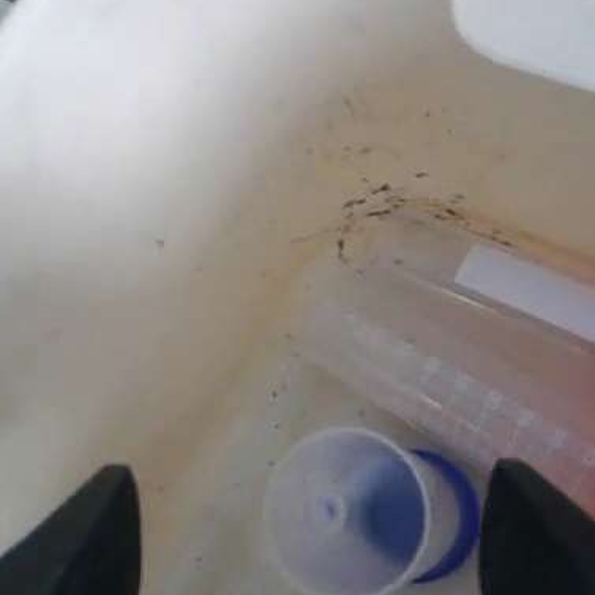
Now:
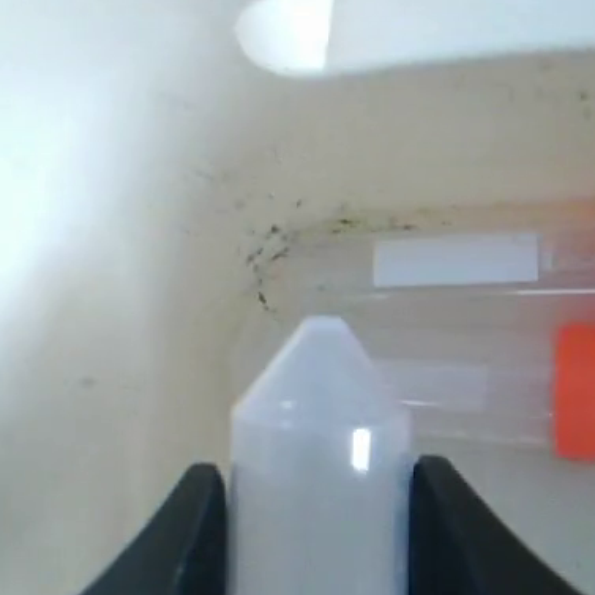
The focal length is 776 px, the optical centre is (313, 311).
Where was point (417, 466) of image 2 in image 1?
on the gripper
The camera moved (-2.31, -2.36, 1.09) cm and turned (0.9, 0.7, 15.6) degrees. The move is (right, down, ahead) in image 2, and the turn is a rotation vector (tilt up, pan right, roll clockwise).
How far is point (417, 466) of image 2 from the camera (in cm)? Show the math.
Match in image 1: it moves with the camera, so can't triangulate
Depth ≈ 11.7 cm
